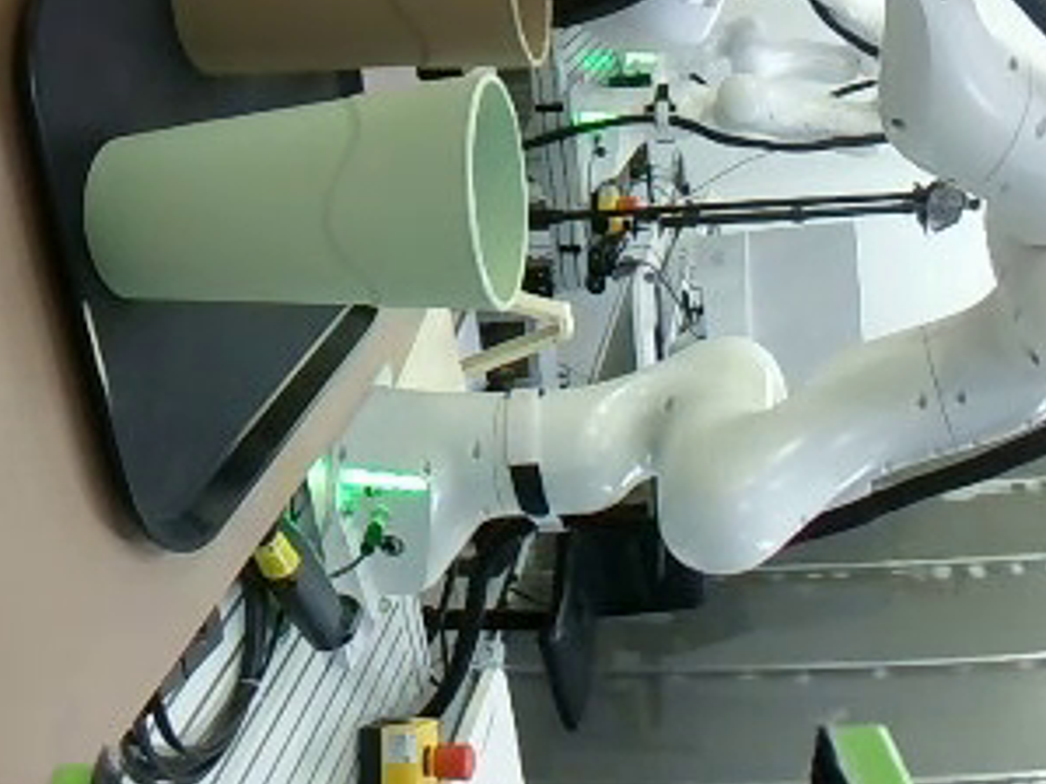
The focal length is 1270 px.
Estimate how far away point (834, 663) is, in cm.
402.7
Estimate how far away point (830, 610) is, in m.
4.231
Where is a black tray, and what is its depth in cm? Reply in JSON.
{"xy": [201, 386], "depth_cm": 59.9}
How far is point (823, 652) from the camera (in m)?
4.072
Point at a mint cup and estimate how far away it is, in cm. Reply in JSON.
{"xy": [386, 201], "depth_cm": 41.7}
